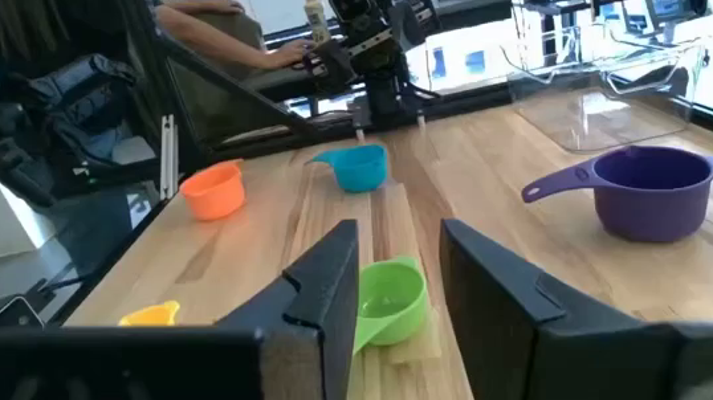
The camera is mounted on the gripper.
Question: To push the purple cup at (660,199) away from the green cup at (391,282), should I put my hand on the left or right side of the purple cup at (660,199), as seen from the camera?
1. right
2. left
Answer: 2.

Question: If I widen the canvas only on the side where the purple cup at (660,199) lies relative to the gripper, do I extend the left or right edge?
1. right
2. left
Answer: 1.

Question: Looking at a see-through print of this image from the printed side, is the handle at (577,176) to the right or left of the green cup at (391,282)?
1. right
2. left
Answer: 1.

Question: If this image were a map with north pointing up, which of the handle at (577,176) or the green cup at (391,282) would lie further north?
1. the green cup
2. the handle
Answer: 2.

Question: If rows were numbered upward starting from the bottom edge, which of the purple cup at (660,199) or the green cup at (391,282) would be in a lower-numbered row?
1. the green cup
2. the purple cup
Answer: 1.

Question: Could the gripper sweep through the whole right half of the photo and hit the handle at (577,176)?
1. no
2. yes
Answer: 2.

